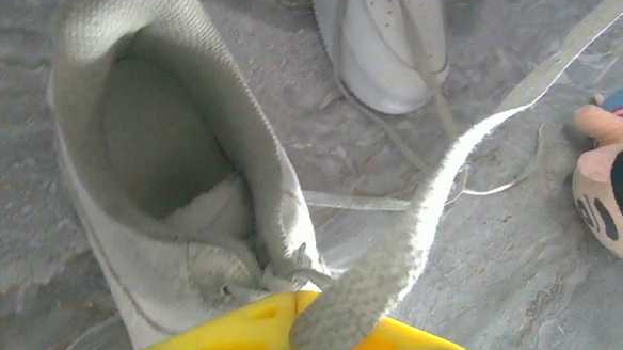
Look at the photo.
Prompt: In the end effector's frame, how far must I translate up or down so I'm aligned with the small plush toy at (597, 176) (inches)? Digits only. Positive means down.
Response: 2.8

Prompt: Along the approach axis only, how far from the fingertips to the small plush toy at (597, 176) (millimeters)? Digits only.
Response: 199

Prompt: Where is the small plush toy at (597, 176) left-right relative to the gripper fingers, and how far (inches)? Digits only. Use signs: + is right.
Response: 8.8

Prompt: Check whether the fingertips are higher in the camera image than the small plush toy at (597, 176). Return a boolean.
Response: False

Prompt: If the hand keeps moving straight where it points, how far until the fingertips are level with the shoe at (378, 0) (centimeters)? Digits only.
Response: 20.1

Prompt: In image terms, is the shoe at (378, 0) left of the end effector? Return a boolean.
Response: False

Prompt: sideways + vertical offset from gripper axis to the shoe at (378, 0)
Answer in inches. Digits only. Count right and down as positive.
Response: 2.0, -1.9

